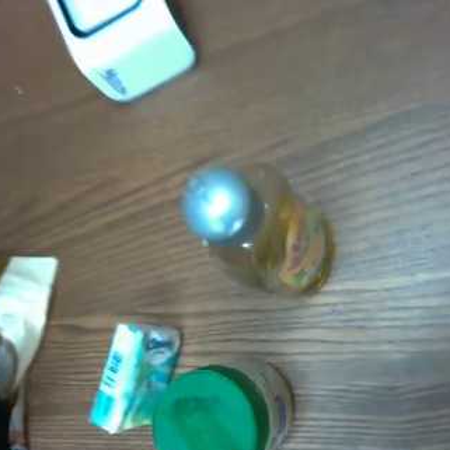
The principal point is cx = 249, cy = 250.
Query: Estimate where the lid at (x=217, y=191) is relative to the camera in 3D, returning x, y, z in centimeters with axes x right, y down, z forward.
Result: (-1.3, -2.4, 18.4)
Query: Give the green-lidded jar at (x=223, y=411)'s coordinates in the camera frame, in centimeters, with axes x right, y down, z forward.
Result: (-1.5, 9.0, 25.4)
Query: Using the camera axes x right, y down, z forward, what are the x, y, z coordinates of the teal packet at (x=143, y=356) in centimeters?
Result: (-7.4, 7.5, 31.9)
